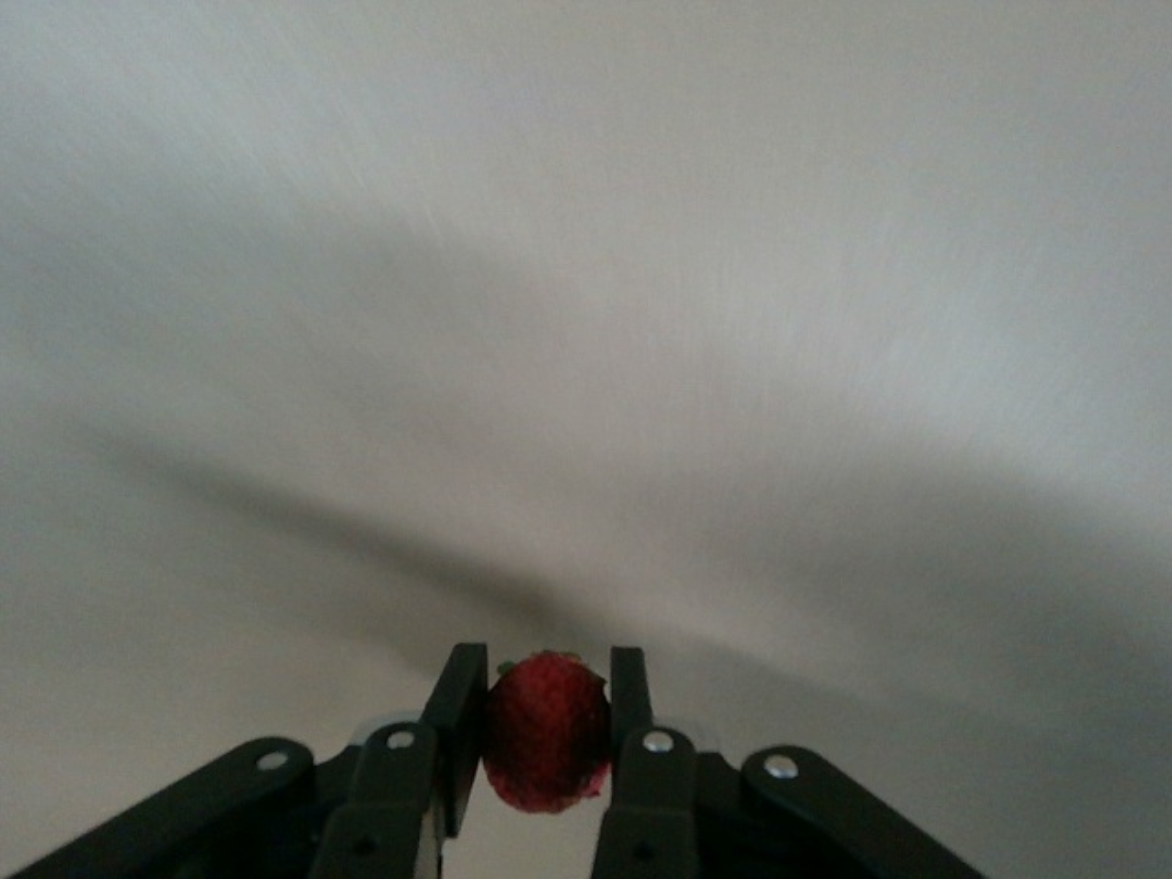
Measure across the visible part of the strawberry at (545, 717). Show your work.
Real span ≈ 3.1 cm
Edge pixels: (545, 651), (545, 812)
Span in the image = 812 − 651 = 161 px
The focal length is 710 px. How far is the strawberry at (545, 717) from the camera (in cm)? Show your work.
Distance from the camera = focal length × real span ÷ span in the image = 710 × 3.1 ÷ 161 = 13.7 cm
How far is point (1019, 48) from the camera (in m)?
0.17
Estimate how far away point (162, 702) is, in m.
0.20
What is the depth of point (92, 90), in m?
0.17
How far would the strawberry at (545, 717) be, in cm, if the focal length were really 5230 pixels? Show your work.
Distance from the camera = focal length × real span ÷ span in the image = 5230 × 3.1 ÷ 161 = 100.7 cm
